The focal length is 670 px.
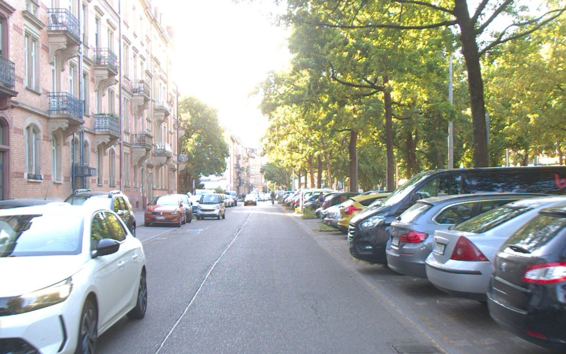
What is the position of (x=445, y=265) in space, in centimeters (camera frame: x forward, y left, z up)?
(820, -201, -104)

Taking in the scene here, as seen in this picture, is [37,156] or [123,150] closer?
[37,156]

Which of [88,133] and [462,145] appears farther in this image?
[462,145]

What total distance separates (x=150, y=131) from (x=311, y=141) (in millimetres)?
13981

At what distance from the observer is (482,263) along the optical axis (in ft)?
25.5

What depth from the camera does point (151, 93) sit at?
57749 millimetres

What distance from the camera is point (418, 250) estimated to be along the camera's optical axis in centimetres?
1011

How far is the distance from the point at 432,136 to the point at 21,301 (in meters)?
47.1

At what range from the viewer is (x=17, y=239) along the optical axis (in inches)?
310

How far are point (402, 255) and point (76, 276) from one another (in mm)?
5867

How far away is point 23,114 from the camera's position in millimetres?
27089

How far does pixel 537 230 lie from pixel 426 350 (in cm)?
168

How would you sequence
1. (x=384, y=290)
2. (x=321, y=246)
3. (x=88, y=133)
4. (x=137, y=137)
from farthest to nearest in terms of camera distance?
(x=137, y=137), (x=88, y=133), (x=321, y=246), (x=384, y=290)

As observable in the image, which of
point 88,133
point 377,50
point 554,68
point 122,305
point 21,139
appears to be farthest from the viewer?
point 88,133

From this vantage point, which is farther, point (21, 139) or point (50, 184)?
point (50, 184)

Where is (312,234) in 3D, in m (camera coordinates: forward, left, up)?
(25.76, -1.14, -2.11)

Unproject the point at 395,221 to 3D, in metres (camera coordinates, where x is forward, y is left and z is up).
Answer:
(10.97, -1.86, -0.71)

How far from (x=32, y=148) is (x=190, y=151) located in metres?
48.6

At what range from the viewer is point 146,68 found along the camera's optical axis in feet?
183

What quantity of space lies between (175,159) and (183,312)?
64.4 metres

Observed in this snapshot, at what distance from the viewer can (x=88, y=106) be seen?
3744 centimetres

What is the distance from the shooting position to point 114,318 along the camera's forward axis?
7.06 metres

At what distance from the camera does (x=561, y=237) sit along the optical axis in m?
5.57
